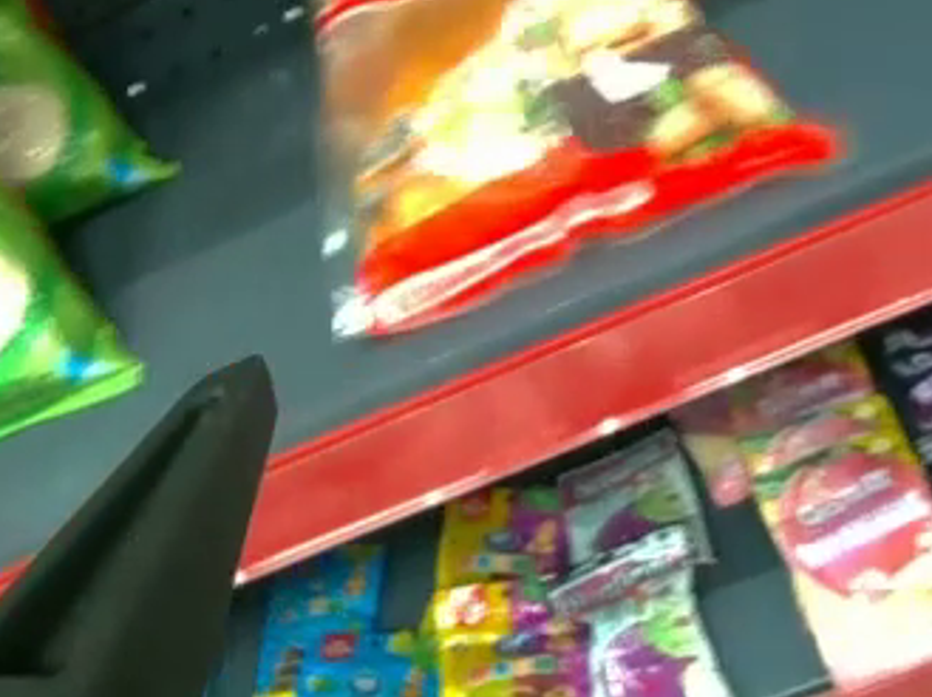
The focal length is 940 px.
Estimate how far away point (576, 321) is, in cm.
31.5
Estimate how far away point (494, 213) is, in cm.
32.3
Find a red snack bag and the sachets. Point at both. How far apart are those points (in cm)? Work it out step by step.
Red snack bag: at (545, 106), depth: about 30.9 cm
Sachets: at (627, 650), depth: about 66.2 cm
Gap across the image: about 26.5 cm
Depth gap = 66.2 - 30.9 = 35.3 cm
Distance = sqrt(gap across the image^2 + depth gap^2) = sqrt(26.5^2 + 35.3^2) = 44.1 cm
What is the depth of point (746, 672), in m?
0.65
